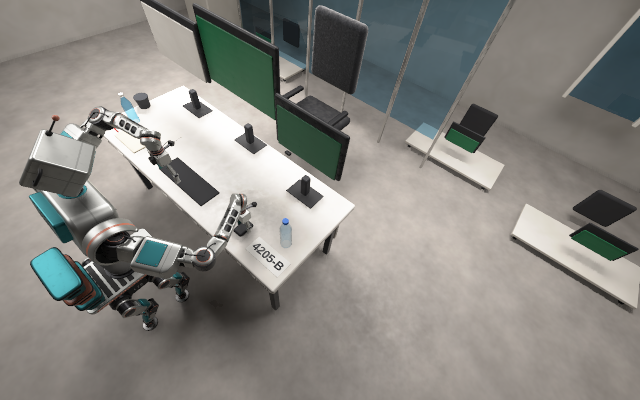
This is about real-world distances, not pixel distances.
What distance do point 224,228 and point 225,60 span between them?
101.5cm

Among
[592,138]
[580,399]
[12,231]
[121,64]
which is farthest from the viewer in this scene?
[121,64]

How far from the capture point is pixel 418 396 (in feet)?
6.240

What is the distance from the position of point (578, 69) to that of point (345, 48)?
263.9cm

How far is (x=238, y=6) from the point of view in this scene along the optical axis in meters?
3.483

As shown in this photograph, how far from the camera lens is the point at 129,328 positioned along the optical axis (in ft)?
6.528

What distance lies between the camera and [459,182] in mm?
3097

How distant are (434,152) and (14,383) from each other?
12.922 ft

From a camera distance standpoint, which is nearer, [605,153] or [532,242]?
[532,242]

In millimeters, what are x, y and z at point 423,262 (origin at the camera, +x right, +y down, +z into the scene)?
(923, 557, 2491)

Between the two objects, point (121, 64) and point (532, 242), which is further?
point (121, 64)

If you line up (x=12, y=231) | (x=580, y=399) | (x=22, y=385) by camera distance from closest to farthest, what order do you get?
(x=22, y=385) → (x=580, y=399) → (x=12, y=231)

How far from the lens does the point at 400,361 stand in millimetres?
2016

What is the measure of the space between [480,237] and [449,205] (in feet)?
1.373

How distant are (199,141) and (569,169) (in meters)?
4.128

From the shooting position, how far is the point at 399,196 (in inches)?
114.46

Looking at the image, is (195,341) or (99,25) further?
(99,25)

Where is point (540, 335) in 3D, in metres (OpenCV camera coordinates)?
(1.743, 1.071, 2.208)

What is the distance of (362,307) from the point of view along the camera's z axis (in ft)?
7.269

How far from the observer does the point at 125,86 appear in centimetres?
357.1

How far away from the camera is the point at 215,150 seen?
6.752 feet

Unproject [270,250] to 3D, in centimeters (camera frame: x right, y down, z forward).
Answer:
(-28.9, 29.5, 163.0)

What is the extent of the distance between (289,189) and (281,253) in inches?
18.19
